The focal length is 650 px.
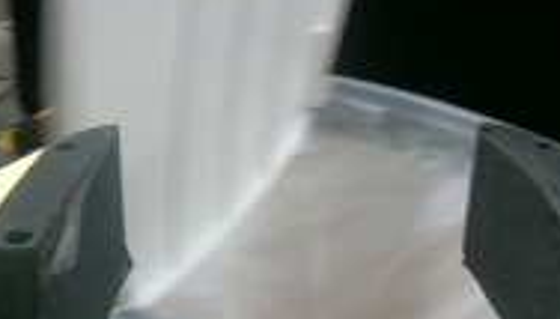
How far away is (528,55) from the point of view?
1.001 m

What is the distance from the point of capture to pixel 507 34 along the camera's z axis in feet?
3.290

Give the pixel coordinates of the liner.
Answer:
(350, 278)

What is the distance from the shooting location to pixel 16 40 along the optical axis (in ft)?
4.830

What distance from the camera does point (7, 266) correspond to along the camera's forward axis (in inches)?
2.69

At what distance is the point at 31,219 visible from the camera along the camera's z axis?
7.4 cm

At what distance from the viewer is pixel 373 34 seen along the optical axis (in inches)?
44.56

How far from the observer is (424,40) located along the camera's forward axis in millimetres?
1083
